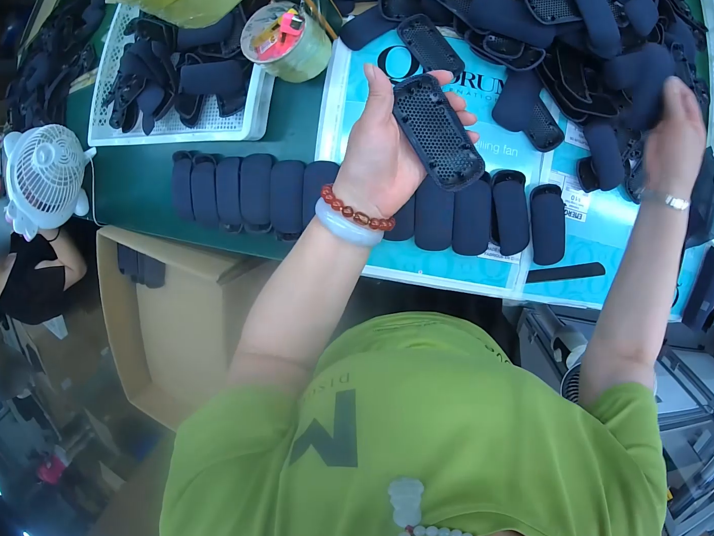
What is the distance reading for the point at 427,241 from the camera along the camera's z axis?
1.407ft

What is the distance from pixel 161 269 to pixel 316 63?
1.825ft

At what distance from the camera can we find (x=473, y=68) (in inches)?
13.56

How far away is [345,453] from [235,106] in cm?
43.5

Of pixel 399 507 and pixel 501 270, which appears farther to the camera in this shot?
pixel 501 270

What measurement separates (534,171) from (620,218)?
0.19 metres

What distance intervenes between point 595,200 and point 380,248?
0.35m

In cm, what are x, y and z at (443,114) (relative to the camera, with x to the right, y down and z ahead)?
(7.5, -13.9, 24.7)

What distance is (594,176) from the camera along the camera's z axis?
0.34 m

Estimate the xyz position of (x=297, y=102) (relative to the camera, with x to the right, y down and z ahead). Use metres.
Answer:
(-0.094, -0.242, 0.408)

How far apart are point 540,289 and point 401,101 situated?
0.37 meters

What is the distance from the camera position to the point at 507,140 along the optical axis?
1.213 ft

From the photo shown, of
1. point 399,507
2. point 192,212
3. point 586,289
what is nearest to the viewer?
point 399,507

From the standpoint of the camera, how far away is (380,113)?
22.3 cm

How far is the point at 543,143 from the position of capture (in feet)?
1.14

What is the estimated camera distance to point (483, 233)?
40.2 centimetres

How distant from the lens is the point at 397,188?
259 millimetres

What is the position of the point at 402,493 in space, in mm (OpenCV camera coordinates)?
(23, 132, 145)

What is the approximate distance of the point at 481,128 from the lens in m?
0.38

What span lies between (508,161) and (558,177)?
3.36 inches

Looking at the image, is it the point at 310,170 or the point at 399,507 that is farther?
the point at 310,170

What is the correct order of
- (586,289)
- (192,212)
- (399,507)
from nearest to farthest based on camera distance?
(399,507) → (586,289) → (192,212)
